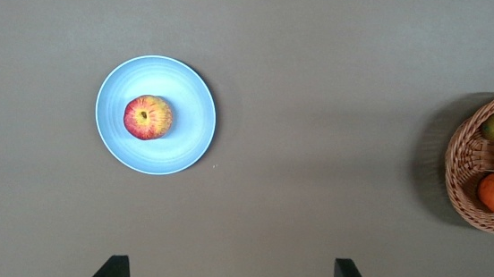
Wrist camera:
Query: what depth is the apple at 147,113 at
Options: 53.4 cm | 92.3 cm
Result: 53.4 cm
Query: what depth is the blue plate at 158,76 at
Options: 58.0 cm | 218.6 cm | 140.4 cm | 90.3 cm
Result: 58.0 cm
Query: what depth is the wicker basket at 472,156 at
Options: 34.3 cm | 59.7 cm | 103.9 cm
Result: 59.7 cm
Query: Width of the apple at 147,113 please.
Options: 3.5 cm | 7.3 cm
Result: 7.3 cm
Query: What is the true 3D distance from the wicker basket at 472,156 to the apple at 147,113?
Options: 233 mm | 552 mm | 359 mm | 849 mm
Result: 552 mm
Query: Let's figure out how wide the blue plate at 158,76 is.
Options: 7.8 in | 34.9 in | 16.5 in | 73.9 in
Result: 7.8 in
